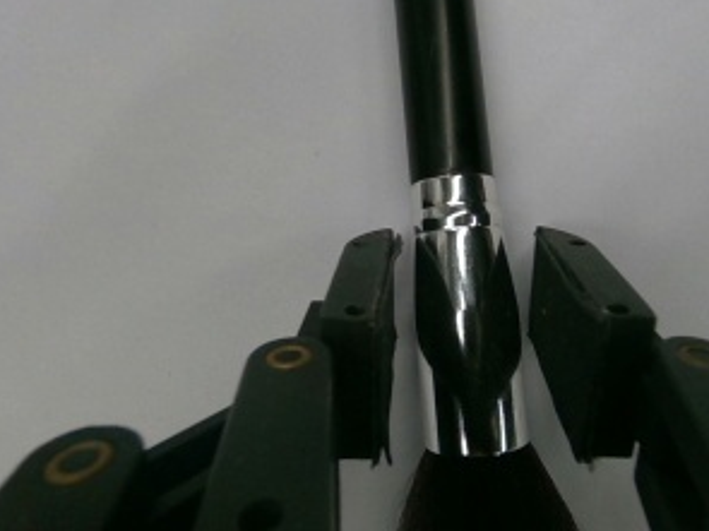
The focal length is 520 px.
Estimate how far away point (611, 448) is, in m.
0.075
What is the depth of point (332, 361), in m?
0.069
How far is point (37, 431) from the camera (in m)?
0.121
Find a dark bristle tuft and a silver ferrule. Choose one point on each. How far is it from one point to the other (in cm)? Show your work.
Dark bristle tuft: pixel (493, 493), depth ≈ 8.1 cm
Silver ferrule: pixel (465, 303), depth ≈ 8.5 cm
Offset across the image ≈ 2.9 cm
Depth offset = 8.5 - 8.1 = 0.4 cm
Total distance = √(offset across the image² + depth offset²) = √(2.9² + 0.4²) = 2.9 cm
